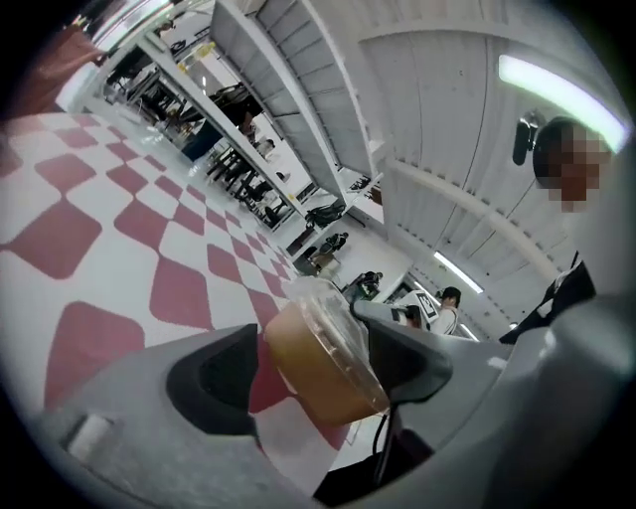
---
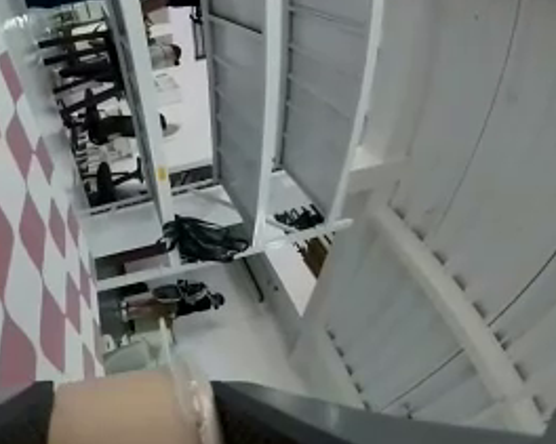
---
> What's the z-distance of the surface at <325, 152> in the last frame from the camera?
1.77 m.
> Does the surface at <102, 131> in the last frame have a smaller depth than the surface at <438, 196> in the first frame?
No.
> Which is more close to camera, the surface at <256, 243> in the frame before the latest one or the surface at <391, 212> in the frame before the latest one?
The surface at <256, 243> in the frame before the latest one.
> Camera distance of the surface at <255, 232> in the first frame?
0.56 m.
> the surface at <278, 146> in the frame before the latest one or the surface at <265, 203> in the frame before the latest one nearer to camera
The surface at <265, 203> in the frame before the latest one.
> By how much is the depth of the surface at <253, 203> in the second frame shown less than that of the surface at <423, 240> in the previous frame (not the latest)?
1.93 m.
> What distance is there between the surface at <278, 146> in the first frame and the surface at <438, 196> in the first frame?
6.69 m.
